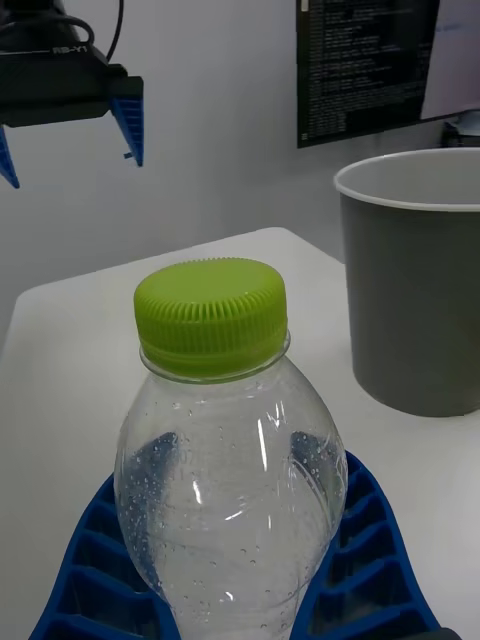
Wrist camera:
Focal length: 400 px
From the camera's point of view, is the spot at (309, 99) or the spot at (78, 271) farther away? Tell me briefly. The more distant is the spot at (78, 271).
From the camera, how far is the spot at (296, 217)? Tell me briefly. Looks like 1.95 metres.
is the monitor at (366, 65) further away than 0.62 metres from cam
Yes or no? yes
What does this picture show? A clear plastic bottle with a green cap is held between blue gripper fingers above a white table, with a grey bin nearby.
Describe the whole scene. In the foreground, blue ribbed gripper fingers hold a clear bottle with a green screw cap and droplets on its plastic. A grey bin with a pale rim stands on the white table to the right, with part of a screen showing text behind it. Another black gripper with blue fingers hangs at the upper left in front of a plain grey wall.
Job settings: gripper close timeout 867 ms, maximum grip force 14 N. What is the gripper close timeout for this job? 867 ms
